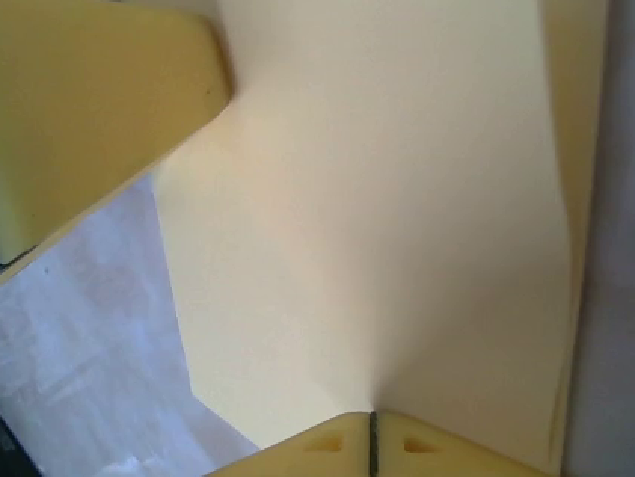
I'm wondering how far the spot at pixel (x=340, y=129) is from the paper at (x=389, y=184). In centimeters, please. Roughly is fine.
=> 1
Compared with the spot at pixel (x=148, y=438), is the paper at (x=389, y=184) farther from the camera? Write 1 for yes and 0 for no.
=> 0
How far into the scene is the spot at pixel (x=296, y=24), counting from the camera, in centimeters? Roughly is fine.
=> 8
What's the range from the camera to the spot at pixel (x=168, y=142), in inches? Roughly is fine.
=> 3
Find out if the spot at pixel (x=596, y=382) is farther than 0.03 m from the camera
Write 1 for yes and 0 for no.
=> 1
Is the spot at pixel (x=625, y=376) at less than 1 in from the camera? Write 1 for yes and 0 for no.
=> 0
